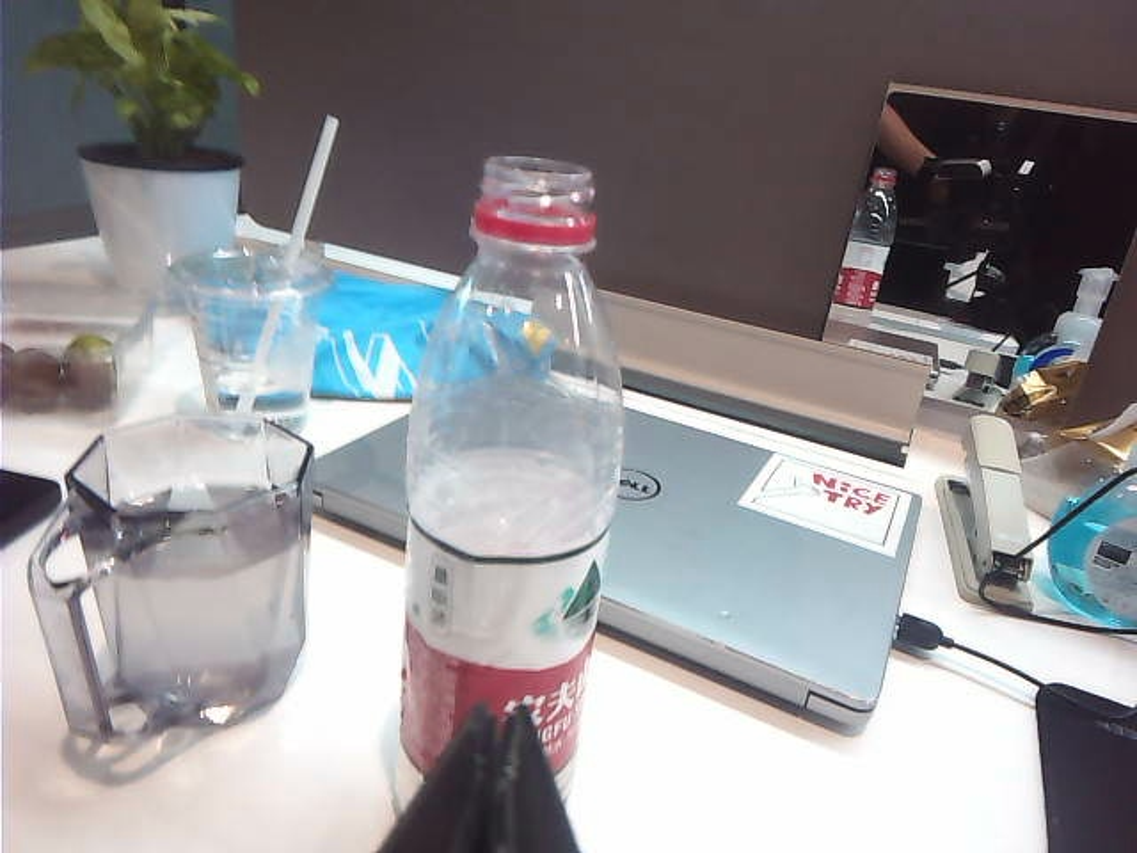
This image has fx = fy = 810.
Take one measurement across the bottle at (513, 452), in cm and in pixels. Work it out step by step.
True span ≈ 15.7 cm
Opposite edges: (505, 711), (524, 159)
Span in pixels = √((524 - 505)² + (711 - 159)²) = 552 px
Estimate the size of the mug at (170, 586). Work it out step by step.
True span ≈ 11.5 cm
Opposite edges: (170, 418), (170, 724)
Span in pixels = 724 - 418 = 306 px
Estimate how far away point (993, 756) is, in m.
0.35
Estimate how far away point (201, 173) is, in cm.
69.5
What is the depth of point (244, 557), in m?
0.28
